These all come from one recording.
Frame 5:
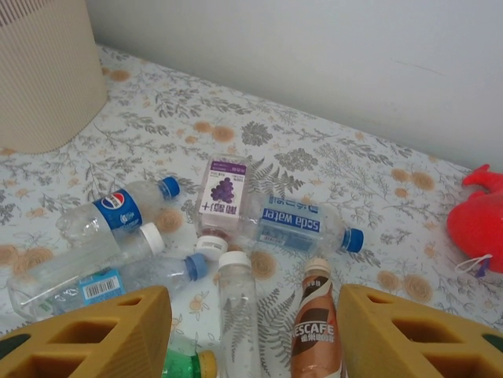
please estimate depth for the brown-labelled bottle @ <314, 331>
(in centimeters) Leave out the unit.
32.2
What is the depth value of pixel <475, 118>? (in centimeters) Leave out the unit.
55.0
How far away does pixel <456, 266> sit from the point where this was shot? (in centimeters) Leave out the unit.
44.4
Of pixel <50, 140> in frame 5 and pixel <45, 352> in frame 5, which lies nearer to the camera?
pixel <45, 352> in frame 5
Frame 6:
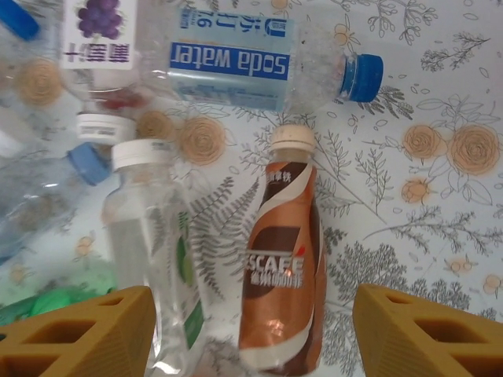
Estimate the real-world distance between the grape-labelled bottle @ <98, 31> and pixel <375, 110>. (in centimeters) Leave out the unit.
21.3
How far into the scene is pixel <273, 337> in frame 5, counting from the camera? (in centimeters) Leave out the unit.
36.6
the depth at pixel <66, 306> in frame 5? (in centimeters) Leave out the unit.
30.5
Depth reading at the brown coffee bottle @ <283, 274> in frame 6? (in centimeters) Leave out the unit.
19.0
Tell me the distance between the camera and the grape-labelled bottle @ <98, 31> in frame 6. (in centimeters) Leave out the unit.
21.5
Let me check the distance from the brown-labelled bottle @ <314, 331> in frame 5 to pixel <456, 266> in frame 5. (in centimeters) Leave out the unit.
26.3
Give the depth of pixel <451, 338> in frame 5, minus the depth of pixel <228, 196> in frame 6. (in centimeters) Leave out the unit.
-18.7
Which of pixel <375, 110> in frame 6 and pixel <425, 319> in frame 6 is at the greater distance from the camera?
pixel <375, 110> in frame 6
